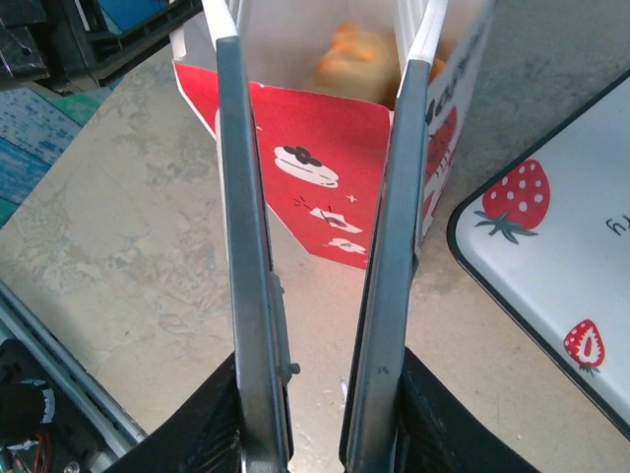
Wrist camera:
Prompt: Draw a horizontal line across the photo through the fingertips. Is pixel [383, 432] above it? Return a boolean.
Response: False

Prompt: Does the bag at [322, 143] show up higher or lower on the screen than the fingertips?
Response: Higher

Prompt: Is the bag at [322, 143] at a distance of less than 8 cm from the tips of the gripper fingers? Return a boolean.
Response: False

